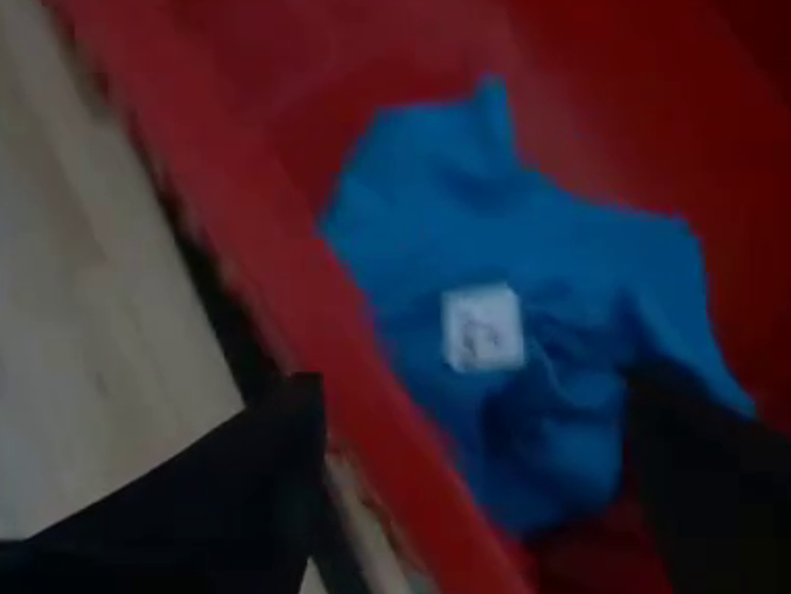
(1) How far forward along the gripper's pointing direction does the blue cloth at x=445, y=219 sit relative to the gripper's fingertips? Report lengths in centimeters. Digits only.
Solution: 27.1
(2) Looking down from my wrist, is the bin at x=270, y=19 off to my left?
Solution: yes
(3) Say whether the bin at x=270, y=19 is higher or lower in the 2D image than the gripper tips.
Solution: higher
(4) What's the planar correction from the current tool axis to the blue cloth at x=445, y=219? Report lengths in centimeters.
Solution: 1.1 to the right, 4.3 down
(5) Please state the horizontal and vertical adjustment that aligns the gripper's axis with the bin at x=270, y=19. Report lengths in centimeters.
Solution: 9.2 to the left, 6.3 up
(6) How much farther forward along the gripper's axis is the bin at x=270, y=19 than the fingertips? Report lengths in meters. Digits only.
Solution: 0.335
